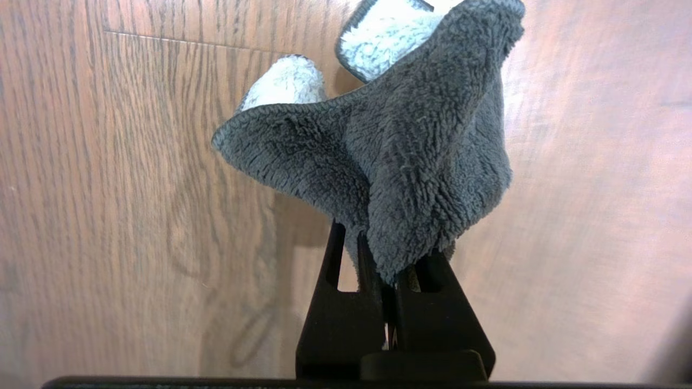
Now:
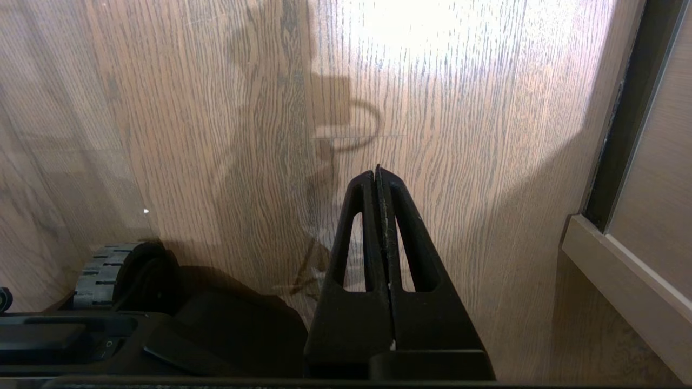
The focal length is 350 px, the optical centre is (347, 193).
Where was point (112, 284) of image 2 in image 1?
out of view
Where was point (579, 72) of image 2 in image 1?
[636, 350]
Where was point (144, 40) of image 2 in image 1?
[62, 233]
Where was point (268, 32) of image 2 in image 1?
[236, 253]
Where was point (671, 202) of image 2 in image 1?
out of view
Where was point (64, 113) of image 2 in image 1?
out of view
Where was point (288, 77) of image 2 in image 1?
[256, 305]
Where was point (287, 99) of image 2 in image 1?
[251, 327]
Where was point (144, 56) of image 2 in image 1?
[59, 250]
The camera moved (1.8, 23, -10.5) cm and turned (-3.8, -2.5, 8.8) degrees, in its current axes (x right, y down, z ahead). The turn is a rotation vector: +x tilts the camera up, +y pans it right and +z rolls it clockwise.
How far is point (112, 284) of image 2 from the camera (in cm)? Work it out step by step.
In image 1: out of view, so can't triangulate
Depth ~ 42.0 cm
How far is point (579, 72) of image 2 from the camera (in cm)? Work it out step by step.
In image 1: (636, 350)
Lens distortion: small
With the camera's turn undone = (636, 350) rotated by (3.8, 2.5, -8.8) degrees = (675, 281)
Parallax in y = 281 - 72 = 209 px
Pixels from centre = 281 - 193 = 88 px
Depth = (focal length * move down - pixels from centre * move ahead) / parallax = (350 * 23 - 88 * (-10.5)) / 209 = (8050 - (-924)) / 209 = 8974 / 209 = 42.9 cm
